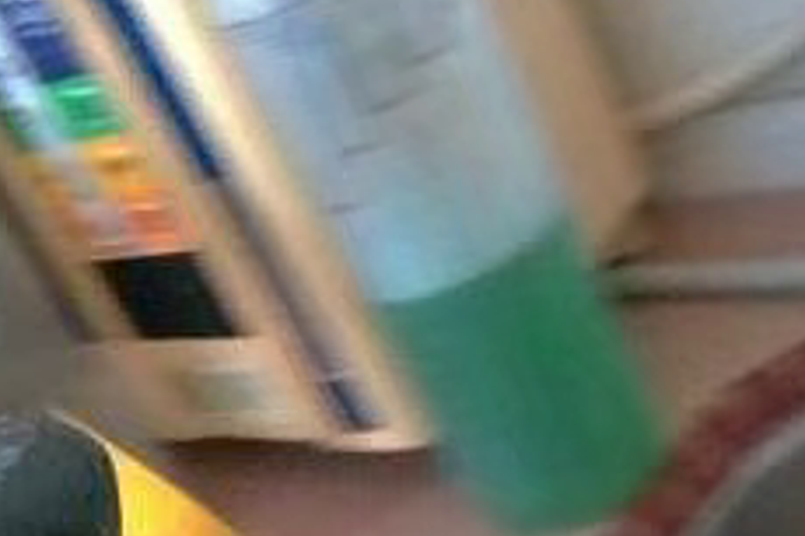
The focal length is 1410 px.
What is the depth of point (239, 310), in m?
0.42
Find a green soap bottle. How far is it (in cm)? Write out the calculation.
Pixel: (358, 22)
Edge pixels: (321, 202), (526, 96)
Apparent size = sqrt((526 - 321)^2 + (202 - 96)^2) = 231 px
Actual size ≈ 5.7 cm
Depth = focal length * actual size / apparent size = 1410 * 5.7 / 231 = 34.8 cm
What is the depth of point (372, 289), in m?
0.36
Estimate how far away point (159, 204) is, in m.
0.41
